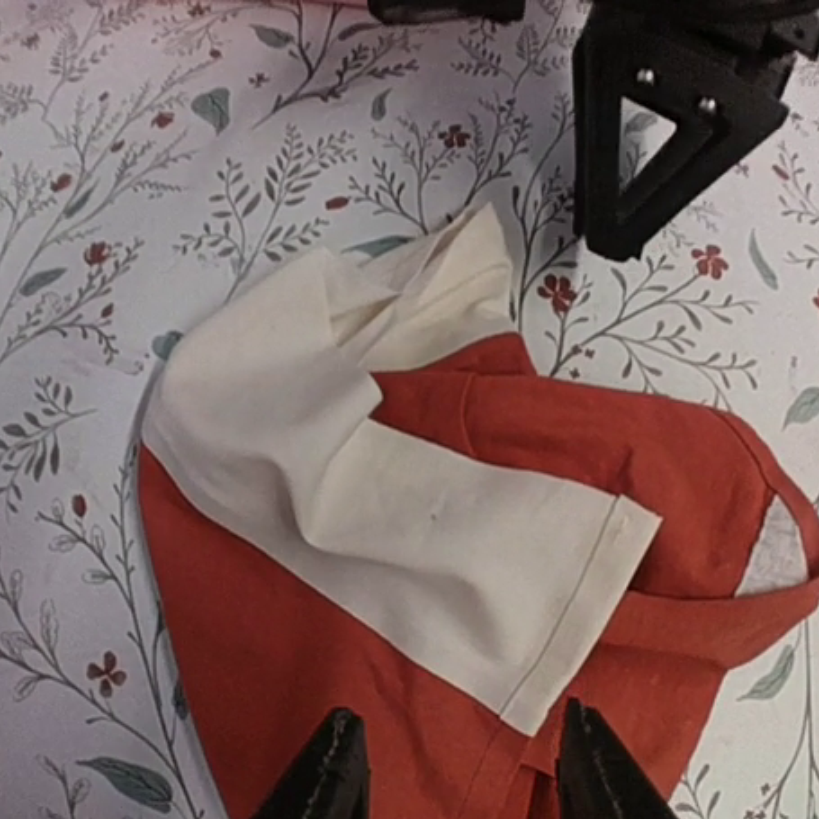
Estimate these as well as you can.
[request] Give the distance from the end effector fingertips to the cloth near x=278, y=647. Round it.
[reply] 10 cm.
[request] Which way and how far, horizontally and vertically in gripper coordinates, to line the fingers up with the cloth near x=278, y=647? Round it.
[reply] 6 cm left, 5 cm down.
